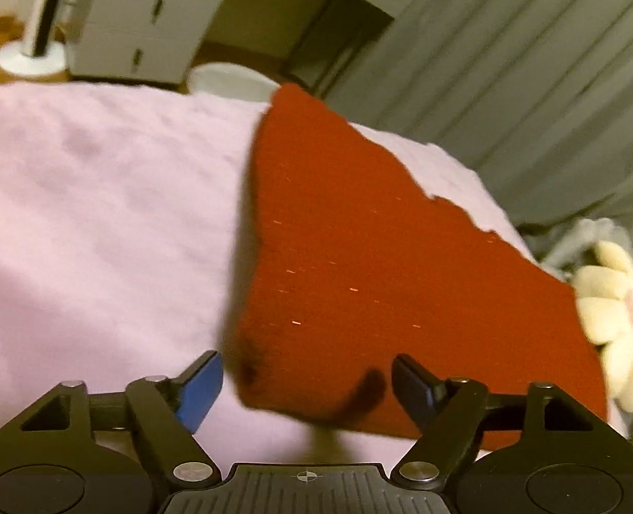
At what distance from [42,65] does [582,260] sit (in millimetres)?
1858

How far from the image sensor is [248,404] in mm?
160

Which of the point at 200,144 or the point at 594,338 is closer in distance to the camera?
the point at 200,144

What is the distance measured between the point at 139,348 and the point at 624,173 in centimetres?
139.2

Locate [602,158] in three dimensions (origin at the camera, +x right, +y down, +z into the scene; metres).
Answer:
(0.956, -0.337, 0.985)

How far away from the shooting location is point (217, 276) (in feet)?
0.655

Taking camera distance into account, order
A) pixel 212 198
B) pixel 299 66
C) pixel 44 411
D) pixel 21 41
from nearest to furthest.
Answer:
pixel 44 411, pixel 212 198, pixel 21 41, pixel 299 66

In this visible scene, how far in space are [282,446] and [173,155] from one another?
0.621ft

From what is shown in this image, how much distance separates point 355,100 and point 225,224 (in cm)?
155.5

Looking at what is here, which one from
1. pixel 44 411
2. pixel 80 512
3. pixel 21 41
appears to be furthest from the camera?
pixel 21 41

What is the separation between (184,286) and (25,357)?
8.7cm

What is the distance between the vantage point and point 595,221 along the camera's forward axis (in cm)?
97.8

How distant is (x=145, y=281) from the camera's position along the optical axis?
170 millimetres

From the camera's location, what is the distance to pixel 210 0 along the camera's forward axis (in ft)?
3.168

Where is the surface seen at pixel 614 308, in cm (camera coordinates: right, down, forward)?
(80.2, 13.1, 79.2)

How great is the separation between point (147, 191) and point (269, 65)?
180.9cm

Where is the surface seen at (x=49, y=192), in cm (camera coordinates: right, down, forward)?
(-14.1, -3.6, 16.5)

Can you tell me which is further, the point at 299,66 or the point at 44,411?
the point at 299,66

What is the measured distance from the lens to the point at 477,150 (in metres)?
1.283

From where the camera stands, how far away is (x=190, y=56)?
1.116 metres

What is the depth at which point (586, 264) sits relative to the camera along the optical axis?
3.282 feet

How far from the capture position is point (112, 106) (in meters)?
0.236

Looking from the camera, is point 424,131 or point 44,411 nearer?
point 44,411
